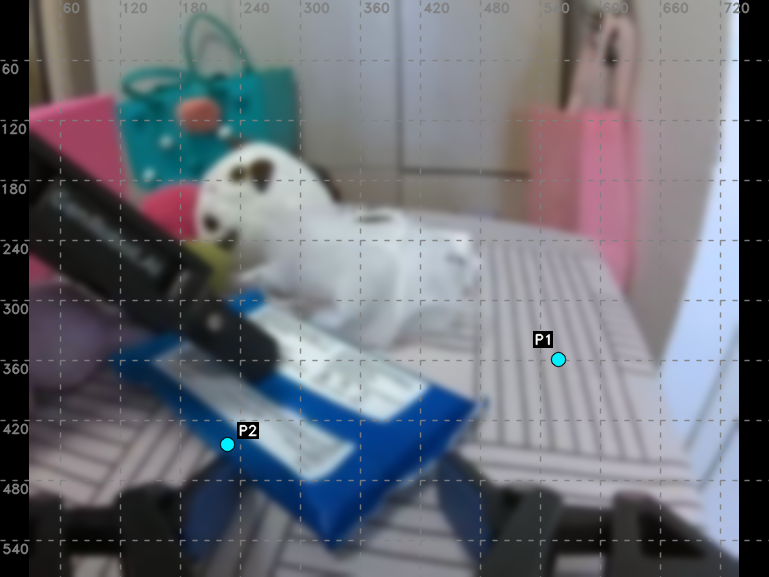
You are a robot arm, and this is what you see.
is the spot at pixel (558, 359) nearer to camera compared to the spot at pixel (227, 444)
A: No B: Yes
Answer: A
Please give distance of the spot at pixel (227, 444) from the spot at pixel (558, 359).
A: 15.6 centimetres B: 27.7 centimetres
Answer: A
